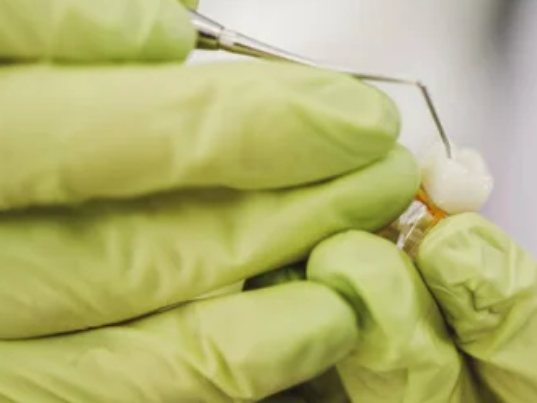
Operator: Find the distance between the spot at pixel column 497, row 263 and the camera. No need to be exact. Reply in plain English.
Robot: Measured from the camera, the spot at pixel column 497, row 263 is 0.21 m away.
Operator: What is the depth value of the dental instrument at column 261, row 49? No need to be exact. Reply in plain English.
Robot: The camera sees the dental instrument at column 261, row 49 at a depth of 0.21 m.
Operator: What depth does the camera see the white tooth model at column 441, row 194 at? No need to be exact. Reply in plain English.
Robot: By my estimate, the white tooth model at column 441, row 194 is 0.22 m from the camera.
